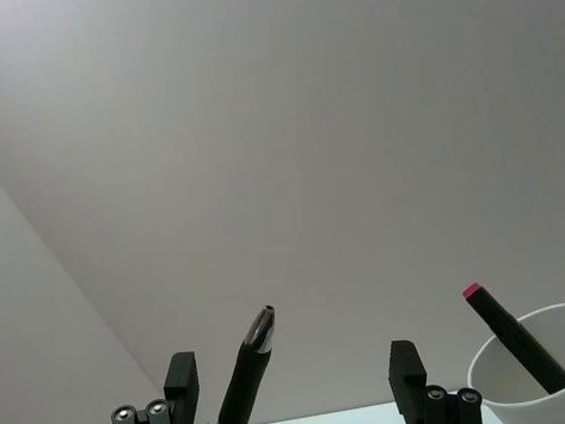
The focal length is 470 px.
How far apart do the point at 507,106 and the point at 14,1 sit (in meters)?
0.61

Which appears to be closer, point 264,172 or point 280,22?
point 280,22

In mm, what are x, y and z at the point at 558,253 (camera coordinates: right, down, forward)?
(218, 33, 369)

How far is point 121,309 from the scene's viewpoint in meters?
0.86

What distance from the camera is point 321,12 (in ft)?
1.29

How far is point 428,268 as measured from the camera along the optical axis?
0.44 metres

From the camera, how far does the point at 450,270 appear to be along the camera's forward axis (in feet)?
1.42

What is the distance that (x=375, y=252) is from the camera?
0.47 metres

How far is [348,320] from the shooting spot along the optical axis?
1.760ft

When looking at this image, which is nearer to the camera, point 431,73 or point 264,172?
point 431,73

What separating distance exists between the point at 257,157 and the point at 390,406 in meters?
0.33

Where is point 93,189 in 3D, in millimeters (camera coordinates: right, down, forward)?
(-288, -34, 718)

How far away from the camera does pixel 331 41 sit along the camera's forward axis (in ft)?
1.31

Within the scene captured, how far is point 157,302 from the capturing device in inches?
30.28

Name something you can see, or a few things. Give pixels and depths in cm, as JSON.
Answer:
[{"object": "pen", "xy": [246, 378], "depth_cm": 16.6}]

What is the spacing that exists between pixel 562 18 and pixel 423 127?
11.9cm

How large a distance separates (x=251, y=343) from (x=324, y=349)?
443 millimetres
